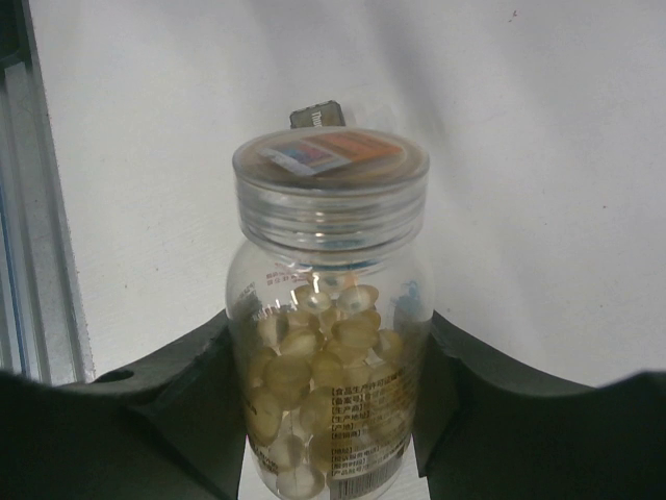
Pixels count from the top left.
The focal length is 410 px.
[request] Tell me if pixel x=255, y=485 is nearer to the camera than 0.42 metres. Return a boolean.
[reply] True
[request] I want to know how far the vial at x=331, y=343 is from the camera. In meters, please.
[reply] Its depth is about 0.081 metres.
[request] Which lies at the greater depth: the orange sticker at x=331, y=156 or pixel x=231, y=243?
[reply] The more distant is pixel x=231, y=243.
[request] Tell me the distance between the orange sticker at x=331, y=156 and pixel x=608, y=211. In meters, please.
[reply] 0.282 metres
[request] Now determine: pixel x=608, y=211 or pixel x=75, y=308, which is farther from the camera?
[reply] It's pixel x=75, y=308.
[request] I'm trying to figure out how much farther back pixel x=216, y=108 is than pixel x=432, y=409. Any idea (meters)?
[reply] Pixel x=216, y=108 is farther by 0.243 metres.
[request] Depth of pixel x=348, y=372 from the viewer (meters)?
[reply] It's roughly 0.084 metres from the lens.
